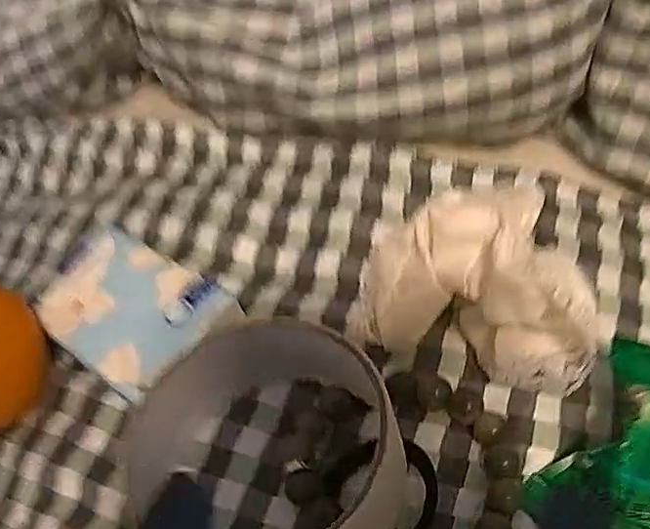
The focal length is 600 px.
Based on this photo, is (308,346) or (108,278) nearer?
(308,346)

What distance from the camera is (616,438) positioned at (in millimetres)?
156

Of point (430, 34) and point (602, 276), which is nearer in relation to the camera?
point (602, 276)

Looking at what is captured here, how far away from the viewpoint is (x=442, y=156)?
0.927 feet

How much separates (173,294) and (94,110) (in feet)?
0.66

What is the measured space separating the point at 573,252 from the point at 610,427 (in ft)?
0.24

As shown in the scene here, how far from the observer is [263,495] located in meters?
0.18

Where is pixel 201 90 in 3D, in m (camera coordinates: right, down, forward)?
(-0.063, -0.089, 0.295)

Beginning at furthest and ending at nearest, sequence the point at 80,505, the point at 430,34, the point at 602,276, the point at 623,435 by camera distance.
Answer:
the point at 430,34, the point at 602,276, the point at 80,505, the point at 623,435

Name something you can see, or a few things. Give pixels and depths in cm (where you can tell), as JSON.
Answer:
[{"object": "dark bead bracelet", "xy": [489, 454]}, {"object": "blue tissue pack", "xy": [138, 317], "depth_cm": 21.0}, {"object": "grey tape roll", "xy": [279, 464], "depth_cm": 19.0}, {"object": "crumpled white tissue", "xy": [484, 288], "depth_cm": 17.7}]

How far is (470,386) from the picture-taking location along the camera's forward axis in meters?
0.20

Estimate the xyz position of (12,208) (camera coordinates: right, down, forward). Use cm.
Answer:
(-17.0, -3.4, 29.7)

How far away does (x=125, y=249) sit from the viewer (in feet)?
0.76

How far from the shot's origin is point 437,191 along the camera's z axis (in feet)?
0.85

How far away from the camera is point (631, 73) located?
240mm

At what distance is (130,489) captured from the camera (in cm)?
16.5

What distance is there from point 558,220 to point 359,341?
3.85 inches
